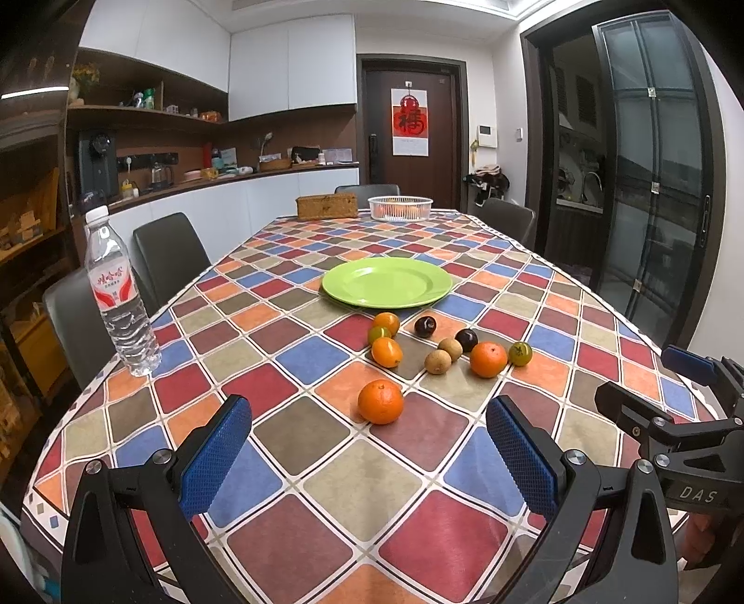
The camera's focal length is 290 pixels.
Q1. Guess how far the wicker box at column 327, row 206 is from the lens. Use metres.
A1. Depth: 1.107 metres.

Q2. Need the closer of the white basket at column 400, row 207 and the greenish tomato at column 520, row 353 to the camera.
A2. The greenish tomato is closest.

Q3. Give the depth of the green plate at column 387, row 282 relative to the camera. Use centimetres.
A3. It's 50.8 centimetres away.

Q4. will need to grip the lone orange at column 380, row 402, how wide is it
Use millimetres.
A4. 40 millimetres wide.

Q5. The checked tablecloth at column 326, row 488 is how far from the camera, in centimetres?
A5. About 18.5 centimetres.

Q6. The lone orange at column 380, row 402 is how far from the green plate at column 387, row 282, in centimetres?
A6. 30.9 centimetres or so.

